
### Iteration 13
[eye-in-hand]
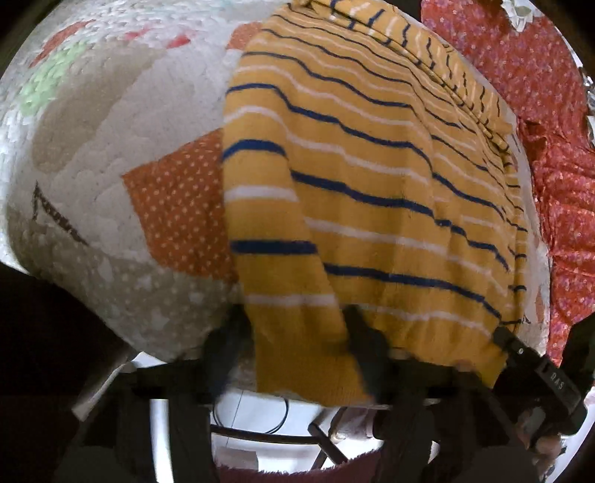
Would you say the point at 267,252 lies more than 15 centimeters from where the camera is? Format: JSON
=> {"answer": false}
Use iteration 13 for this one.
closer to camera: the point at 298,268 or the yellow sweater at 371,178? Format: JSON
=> {"answer": "point at 298,268"}

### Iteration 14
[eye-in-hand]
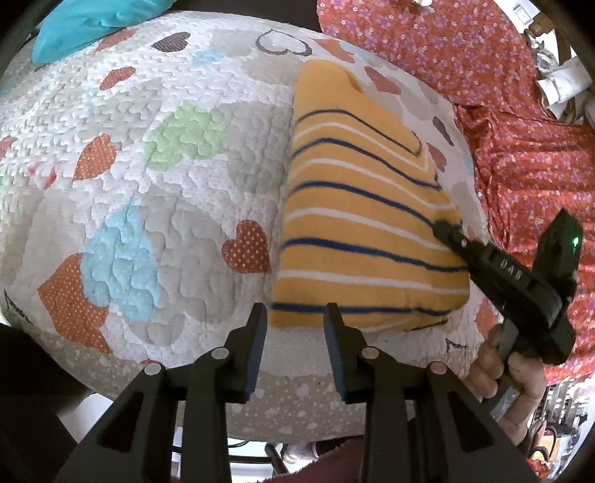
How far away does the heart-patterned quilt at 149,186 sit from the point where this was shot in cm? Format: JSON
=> {"answer_cm": 16.7}
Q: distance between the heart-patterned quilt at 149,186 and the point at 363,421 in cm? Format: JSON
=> {"answer_cm": 31.8}
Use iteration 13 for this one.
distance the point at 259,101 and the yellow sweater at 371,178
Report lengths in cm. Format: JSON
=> {"answer_cm": 7.5}
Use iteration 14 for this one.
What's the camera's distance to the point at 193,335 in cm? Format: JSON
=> {"answer_cm": 15.5}
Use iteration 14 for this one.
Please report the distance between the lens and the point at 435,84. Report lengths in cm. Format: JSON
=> {"answer_cm": 41.0}
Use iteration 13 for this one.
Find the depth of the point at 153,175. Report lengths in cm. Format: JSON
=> {"answer_cm": 9.5}
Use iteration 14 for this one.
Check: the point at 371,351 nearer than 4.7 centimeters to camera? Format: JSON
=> {"answer": false}
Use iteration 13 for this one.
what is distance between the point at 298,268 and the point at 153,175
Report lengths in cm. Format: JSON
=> {"answer_cm": 8.6}
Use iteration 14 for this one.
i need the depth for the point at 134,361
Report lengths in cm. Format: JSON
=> {"answer_cm": 13.8}
